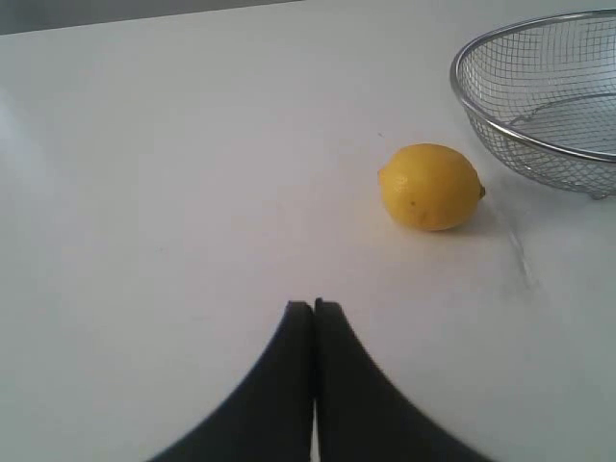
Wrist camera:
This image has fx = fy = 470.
The Euclidean distance from the basket near (510,107) to the white counter near (144,192) measures thirty-one centimetres.
The Euclidean distance from the spot at pixel (232,292) to the spot at pixel (524,270) measures seventeen centimetres.
The Euclidean distance from the spot at pixel (182,166) to the spot at pixel (454,410) measures twenty-seven centimetres.
